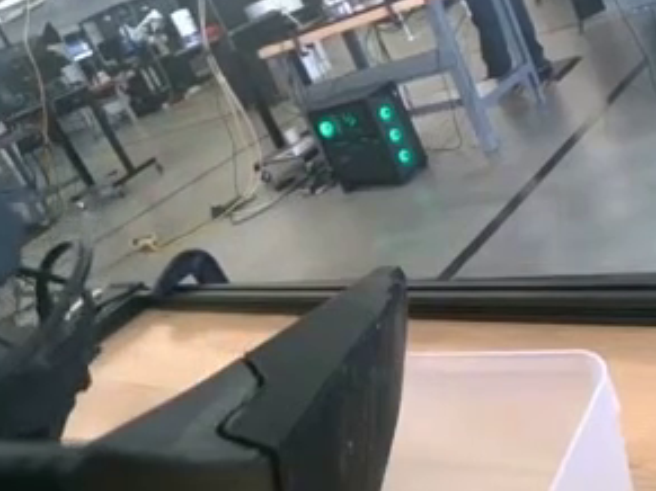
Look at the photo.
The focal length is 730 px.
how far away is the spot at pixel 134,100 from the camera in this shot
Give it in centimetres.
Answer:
approximately 503.1 centimetres
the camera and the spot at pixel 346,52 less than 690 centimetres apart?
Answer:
yes
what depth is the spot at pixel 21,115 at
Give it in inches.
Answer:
approximately 195.1 inches
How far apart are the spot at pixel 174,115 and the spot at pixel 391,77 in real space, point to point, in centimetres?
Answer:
approximately 197.4 centimetres
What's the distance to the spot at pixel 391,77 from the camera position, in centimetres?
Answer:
approximately 364.1 centimetres
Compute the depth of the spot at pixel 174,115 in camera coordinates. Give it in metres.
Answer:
approximately 5.112 metres
